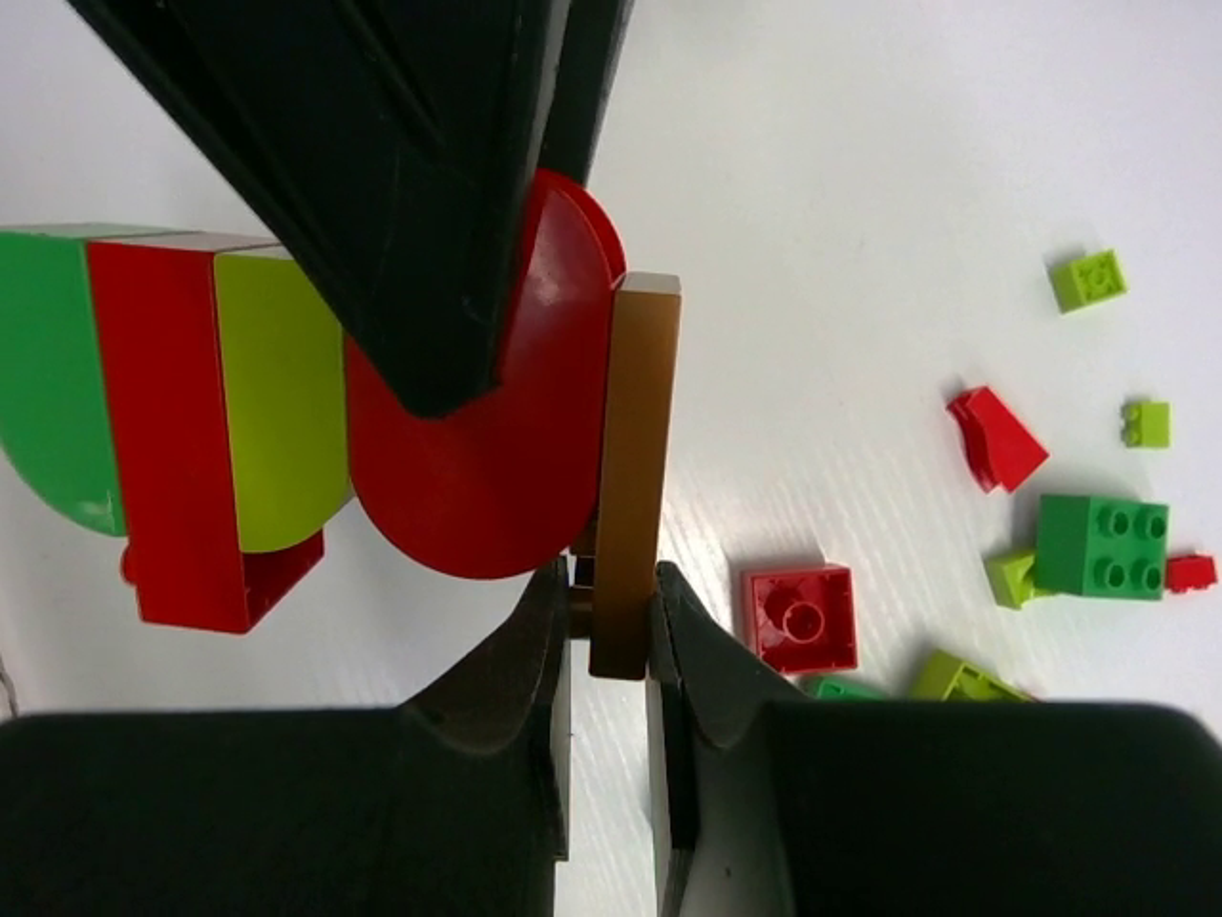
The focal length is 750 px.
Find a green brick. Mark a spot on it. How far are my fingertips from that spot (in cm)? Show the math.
Where the fingertips would meet: pixel (610, 577), depth ≈ 14.9 cm
Green brick: pixel (1100, 545), depth ≈ 23.2 cm
Forward = object depth - fingertip depth = 23.2 - 14.9 = 8.3 cm
Right of the fingertips ≈ 15.1 cm
Down from the fingertips ≈ 0.3 cm
Straight-line distance = √(forward² + right² + down²) = √(8.3² + 15.1² + 0.3²) = 17.2 cm
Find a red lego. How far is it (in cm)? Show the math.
Pixel: (1003, 449)
Edges: (953, 402), (1024, 480)
Span in the image = √((1024 - 953)² + (480 - 402)²) = 105 px
Physical span ≈ 3.4 cm
Distance from the camera = focal length × physical span / span in the image = 750 × 3.4 / 105 = 24.3 cm
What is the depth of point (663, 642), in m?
0.100
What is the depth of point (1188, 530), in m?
0.263
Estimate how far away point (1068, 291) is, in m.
0.256
